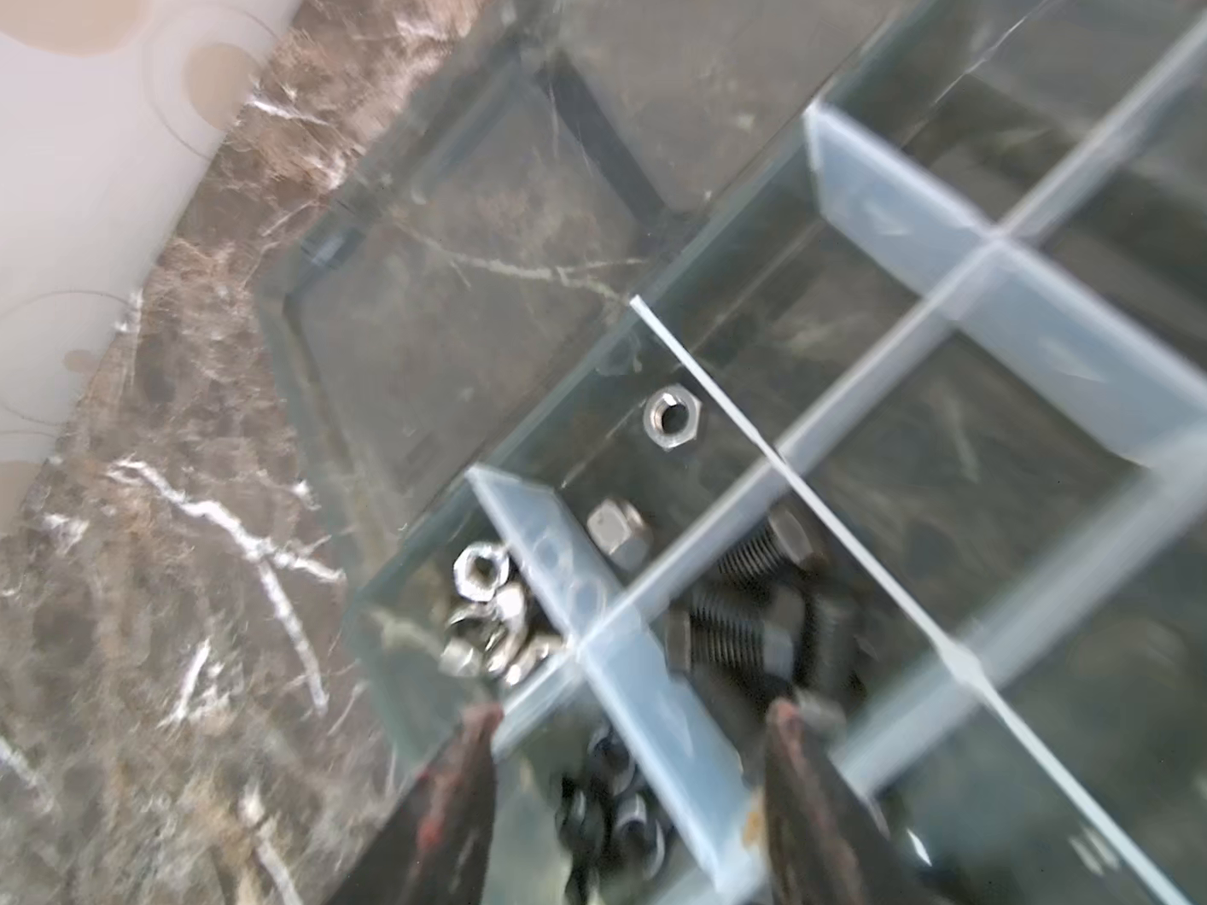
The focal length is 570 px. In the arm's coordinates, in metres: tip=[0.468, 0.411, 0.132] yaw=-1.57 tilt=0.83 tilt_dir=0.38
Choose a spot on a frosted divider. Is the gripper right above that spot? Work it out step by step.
Frosted divider: pixel (682, 751)
Going straight down, the gripper lands at: (743, 678)
Error right in the picture ≈ -0.013 m
Error up in the picture ≈ -0.016 m
Picture right, in the arm's axes = (cos(yaw), sin(yaw)) = (cos(-1.57), sin(-1.57)) = (0.001, -1.000)
Picture up, in the arm's axes = (-sin(yaw), cos(yaw)) = (1.000, 0.001)
Move = error right × picture right + error up × picture up = -0.013 × (0.001, -1.000) + (-0.016) × (1.000, 0.001) = (-0.016, 0.013) m
New position = tip + move = (0.468, 0.411) + (-0.016, 0.013) = (0.452, 0.424) m
Distance to move = √((-0.016)² + 0.013²) = 0.021 m
Lined up (within 0.02 m)? 0.021 ≥ 0.02, so no
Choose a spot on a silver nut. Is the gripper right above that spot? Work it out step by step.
Silver nut: pixel (620, 531)
Going straight down, the gripper lands at: (743, 678)
Error right in the picture ≈ -0.041 m
Error up in the picture ≈ 0.043 m
Picture right, in the arm's axes = (cos(yaw), sin(yaw)) = (cos(-1.57), sin(-1.57)) = (0.001, -1.000)
Picture up, in the arm's axes = (-sin(yaw), cos(yaw)) = (1.000, 0.001)
Move = error right × picture right + error up × picture up = -0.041 × (0.001, -1.000) + 0.043 × (1.000, 0.001) = (0.043, 0.041) m
New position = tip + move = (0.468, 0.411) + (0.043, 0.041) = (0.511, 0.452) m
Distance to move = √(0.043² + 0.041²) = 0.059 m
Lined up (within 0.02 m)? 0.059 ≥ 0.02, so no
